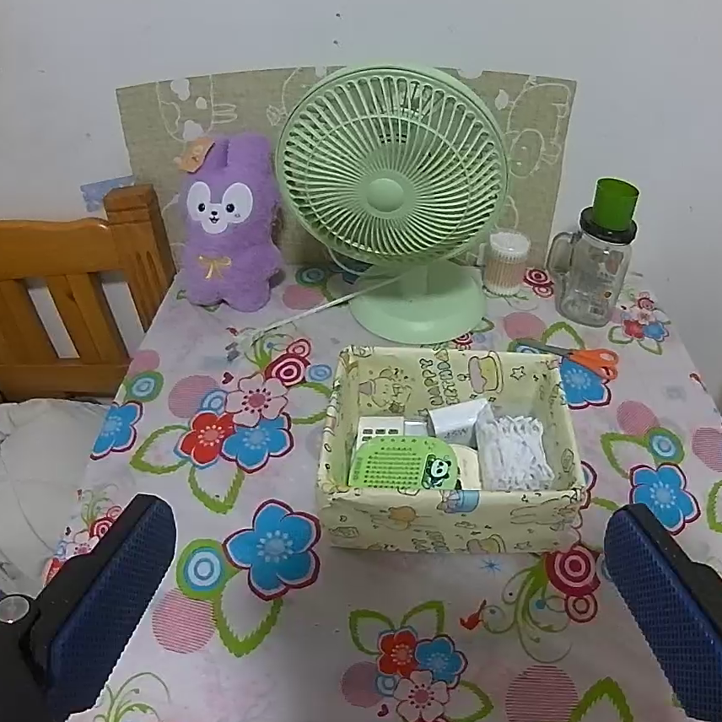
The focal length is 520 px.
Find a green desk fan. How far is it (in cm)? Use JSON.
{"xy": [391, 163], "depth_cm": 42.1}
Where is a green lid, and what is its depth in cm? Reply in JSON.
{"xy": [616, 196], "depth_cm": 52.8}
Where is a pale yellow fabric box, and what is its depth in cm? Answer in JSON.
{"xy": [378, 379], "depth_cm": 48.1}
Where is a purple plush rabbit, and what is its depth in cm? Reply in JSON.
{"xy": [233, 258], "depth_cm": 61.5}
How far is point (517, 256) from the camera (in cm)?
64.5
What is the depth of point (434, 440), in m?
0.44
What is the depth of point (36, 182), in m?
0.62
